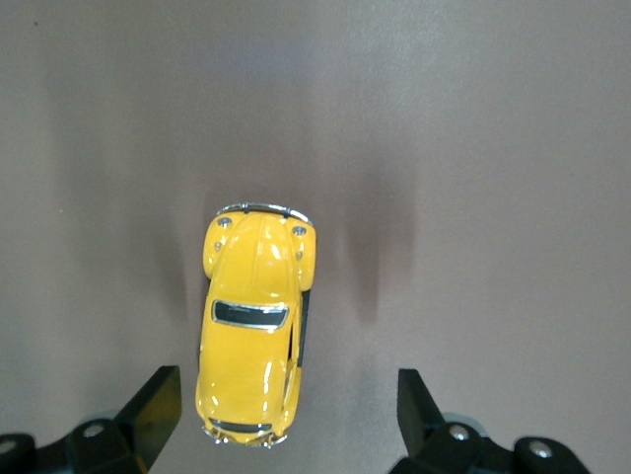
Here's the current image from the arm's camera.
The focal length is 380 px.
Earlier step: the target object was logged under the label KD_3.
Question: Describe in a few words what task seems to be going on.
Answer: Picking up a toy car

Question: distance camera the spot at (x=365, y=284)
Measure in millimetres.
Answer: The spot at (x=365, y=284) sits about 176 mm away.

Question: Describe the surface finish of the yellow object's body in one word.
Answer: Glossy

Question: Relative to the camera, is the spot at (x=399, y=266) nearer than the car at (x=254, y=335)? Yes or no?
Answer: no

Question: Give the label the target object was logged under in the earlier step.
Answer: KD_3

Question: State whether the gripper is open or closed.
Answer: The gripper is open.

